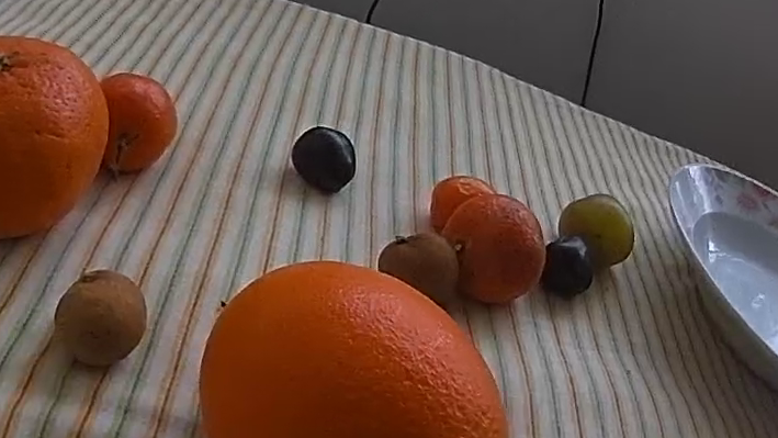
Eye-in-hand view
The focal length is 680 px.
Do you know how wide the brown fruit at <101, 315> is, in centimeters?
2.7 centimeters.
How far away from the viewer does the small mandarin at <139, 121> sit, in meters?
0.233 meters.
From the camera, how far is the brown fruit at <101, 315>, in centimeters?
16.9 centimeters.
